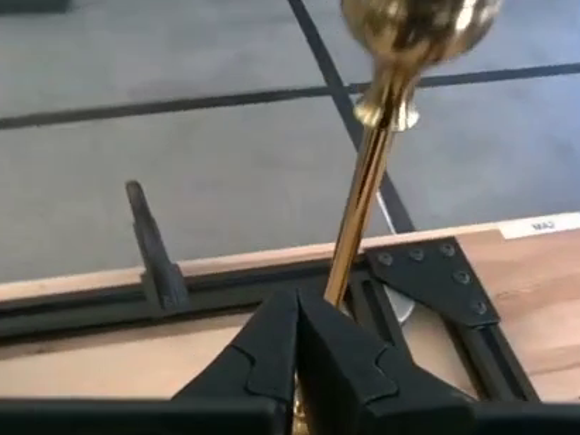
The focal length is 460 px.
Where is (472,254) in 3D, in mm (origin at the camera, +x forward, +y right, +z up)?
(321, 123, -26)

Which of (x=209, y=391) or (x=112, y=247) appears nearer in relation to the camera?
(x=209, y=391)

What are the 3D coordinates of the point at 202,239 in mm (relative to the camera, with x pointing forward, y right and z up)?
(1285, -251, -63)

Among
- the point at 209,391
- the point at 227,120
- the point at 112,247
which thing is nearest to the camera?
the point at 209,391

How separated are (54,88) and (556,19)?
2.267m

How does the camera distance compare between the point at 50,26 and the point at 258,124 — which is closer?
the point at 258,124

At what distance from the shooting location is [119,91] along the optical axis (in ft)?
5.596

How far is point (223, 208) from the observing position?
1.362 metres

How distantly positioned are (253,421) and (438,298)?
254 millimetres

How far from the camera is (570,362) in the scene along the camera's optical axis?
27.3 centimetres

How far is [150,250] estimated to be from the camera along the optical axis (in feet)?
0.875

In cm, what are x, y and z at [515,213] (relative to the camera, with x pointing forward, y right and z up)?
(143.2, 67.8, 0.9)

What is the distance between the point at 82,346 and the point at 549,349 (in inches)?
10.76

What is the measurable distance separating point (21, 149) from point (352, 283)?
154.5 cm

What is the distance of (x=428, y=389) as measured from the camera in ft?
0.201

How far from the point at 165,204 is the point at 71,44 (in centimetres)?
105.3

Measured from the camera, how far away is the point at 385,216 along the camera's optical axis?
4.533 feet

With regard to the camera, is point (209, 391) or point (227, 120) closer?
point (209, 391)

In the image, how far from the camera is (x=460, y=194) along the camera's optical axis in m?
1.466

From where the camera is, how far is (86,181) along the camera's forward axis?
139.6 centimetres

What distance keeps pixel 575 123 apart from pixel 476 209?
25.32 inches

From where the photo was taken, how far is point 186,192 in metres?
1.393

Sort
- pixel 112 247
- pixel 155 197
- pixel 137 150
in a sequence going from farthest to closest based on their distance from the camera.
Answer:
1. pixel 137 150
2. pixel 155 197
3. pixel 112 247
